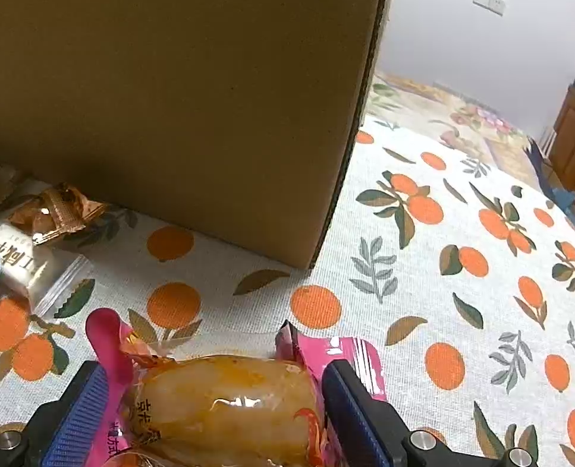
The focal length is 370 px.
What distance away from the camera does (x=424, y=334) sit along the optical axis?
0.14 m

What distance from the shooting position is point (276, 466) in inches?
2.93

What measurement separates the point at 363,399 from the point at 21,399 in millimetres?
112

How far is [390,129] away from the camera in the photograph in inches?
10.41

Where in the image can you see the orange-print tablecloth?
[461,295]

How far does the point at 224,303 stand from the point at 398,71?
1.99 metres

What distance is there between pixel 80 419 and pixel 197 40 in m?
0.11

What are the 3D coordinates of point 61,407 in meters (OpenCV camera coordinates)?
(-0.054, 0.043, 0.070)

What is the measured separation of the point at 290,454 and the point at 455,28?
6.631 ft

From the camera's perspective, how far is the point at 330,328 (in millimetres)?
137

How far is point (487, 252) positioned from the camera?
0.19m

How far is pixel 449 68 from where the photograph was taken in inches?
66.25

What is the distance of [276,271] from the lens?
0.499ft

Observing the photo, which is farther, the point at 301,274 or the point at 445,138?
the point at 445,138

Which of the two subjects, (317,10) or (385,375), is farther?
(385,375)

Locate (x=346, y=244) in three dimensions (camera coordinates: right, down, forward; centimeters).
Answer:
(2.8, 0.5, 17.0)

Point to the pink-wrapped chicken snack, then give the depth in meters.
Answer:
[223,417], 0.076 meters

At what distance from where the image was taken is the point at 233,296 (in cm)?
14.0

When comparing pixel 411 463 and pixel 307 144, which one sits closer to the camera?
pixel 411 463
